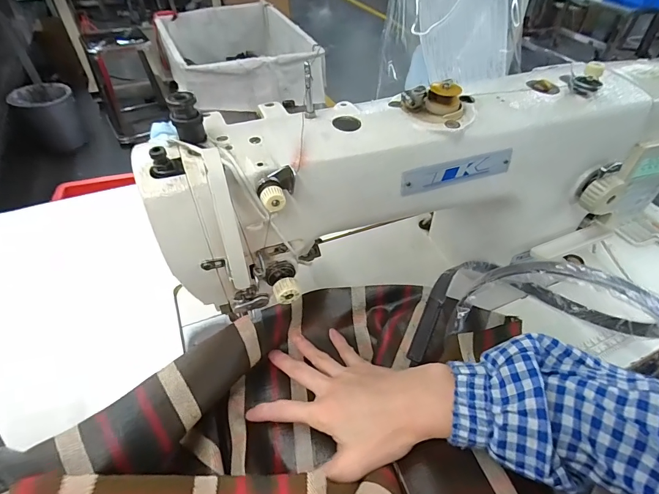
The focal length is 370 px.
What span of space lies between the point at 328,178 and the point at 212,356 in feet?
0.59

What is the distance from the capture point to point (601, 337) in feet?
1.30

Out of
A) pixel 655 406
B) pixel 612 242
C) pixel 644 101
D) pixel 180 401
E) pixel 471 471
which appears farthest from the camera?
pixel 612 242

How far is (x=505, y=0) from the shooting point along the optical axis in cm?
61.0

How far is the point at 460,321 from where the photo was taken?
0.32m

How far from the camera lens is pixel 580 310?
1.339ft

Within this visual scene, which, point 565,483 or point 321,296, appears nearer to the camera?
point 565,483

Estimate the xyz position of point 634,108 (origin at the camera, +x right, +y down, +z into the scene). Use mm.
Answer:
(289, -131, 340)

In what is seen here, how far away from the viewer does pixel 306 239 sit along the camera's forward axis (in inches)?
11.45

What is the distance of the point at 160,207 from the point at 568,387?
0.28 metres

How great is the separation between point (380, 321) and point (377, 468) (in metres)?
0.15

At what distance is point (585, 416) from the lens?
0.22 meters

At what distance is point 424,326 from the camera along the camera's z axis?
1.190 feet

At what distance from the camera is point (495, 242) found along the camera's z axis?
418mm

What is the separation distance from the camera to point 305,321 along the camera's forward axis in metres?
0.39

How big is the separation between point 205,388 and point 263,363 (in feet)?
0.25

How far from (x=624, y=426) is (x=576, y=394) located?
0.091ft

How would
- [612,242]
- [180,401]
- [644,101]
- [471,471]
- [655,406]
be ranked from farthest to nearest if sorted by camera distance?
[612,242] → [644,101] → [180,401] → [471,471] → [655,406]

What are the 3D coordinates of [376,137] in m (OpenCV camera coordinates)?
(0.034, -0.079, 0.269)

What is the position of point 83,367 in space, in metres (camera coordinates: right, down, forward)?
(-0.256, 0.126, 0.404)

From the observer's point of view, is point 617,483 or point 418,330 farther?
point 418,330

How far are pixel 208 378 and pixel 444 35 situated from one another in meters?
0.64
